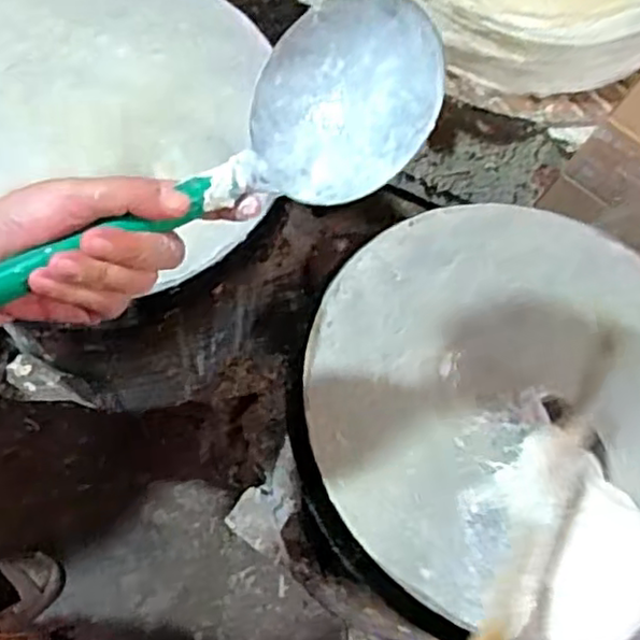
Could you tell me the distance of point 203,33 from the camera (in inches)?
26.86

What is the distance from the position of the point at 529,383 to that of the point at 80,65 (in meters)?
0.490

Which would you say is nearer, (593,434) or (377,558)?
(377,558)

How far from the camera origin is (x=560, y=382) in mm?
600

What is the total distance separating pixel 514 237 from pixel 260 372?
0.401m

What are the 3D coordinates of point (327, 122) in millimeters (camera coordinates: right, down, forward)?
(3, -104, 382)

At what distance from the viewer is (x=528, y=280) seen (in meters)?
0.660

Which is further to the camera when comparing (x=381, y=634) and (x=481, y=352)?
(x=381, y=634)

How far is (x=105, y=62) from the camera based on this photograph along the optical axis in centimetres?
65.3

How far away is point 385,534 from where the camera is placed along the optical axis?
53.6cm

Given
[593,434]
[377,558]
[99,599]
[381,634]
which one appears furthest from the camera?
[99,599]

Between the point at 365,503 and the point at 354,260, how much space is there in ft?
0.693

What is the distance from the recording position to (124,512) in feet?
4.063

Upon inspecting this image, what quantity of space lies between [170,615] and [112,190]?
1.027m

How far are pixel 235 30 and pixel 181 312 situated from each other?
0.907ft

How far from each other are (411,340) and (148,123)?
1.014 feet

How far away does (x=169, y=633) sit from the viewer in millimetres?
1166

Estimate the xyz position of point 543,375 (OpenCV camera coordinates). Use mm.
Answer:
(177, 46, 602)

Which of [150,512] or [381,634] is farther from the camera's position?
[150,512]

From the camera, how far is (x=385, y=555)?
0.532 meters

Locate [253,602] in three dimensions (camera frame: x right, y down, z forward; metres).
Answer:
(-0.116, 0.485, 1.209)

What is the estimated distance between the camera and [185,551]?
4.012ft

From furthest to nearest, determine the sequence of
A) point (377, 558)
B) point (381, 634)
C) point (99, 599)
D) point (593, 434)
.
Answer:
point (99, 599) → point (381, 634) → point (593, 434) → point (377, 558)
